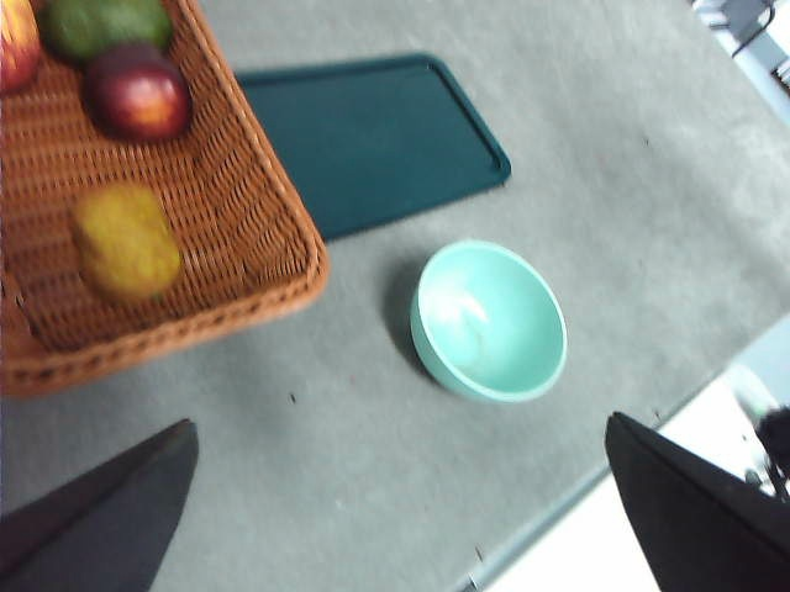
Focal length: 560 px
Between the brown oval fruit and the image centre, which has the larger pixel x-coordinate, the centre or the object? Format: JSON Answer: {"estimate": "the centre"}
Coming at the green fruit at pixel (105, 25) from the side opposite the gripper: is that from the right or left in the image? Format: JSON Answer: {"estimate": "left"}
Which thirds line could the dark red fruit at pixel (137, 94) reach without crossing the centre of the frame: left or right? Format: JSON Answer: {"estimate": "left"}
Which side of the image centre has room free of the brown oval fruit, right or left? Format: JSON Answer: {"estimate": "right"}
